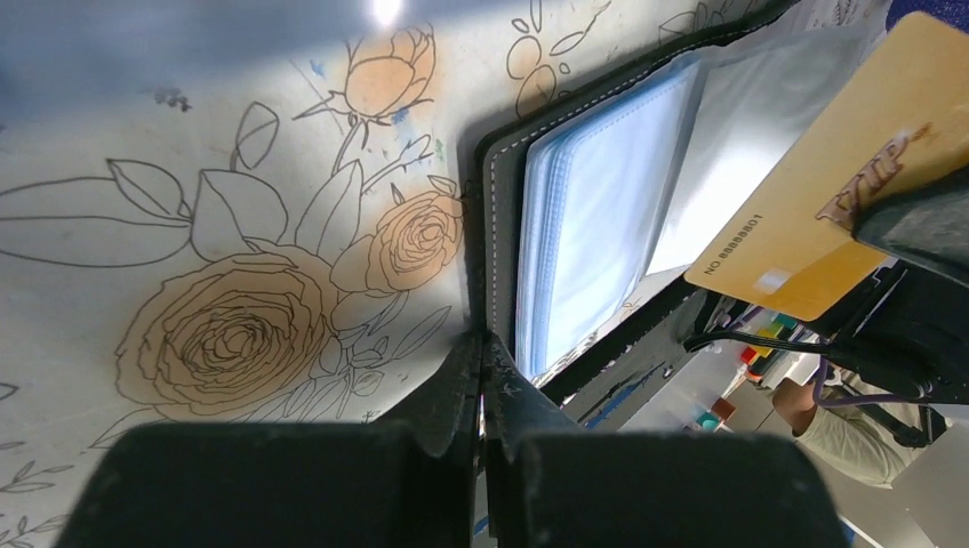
How far should I advance the hand so its fingertips are level with the card? [centimetres] Write numbers in words. -> three centimetres
Looking at the image, how far left or right of the fingertips is the card? [centimetres] Write numbers in words. -> eleven centimetres right
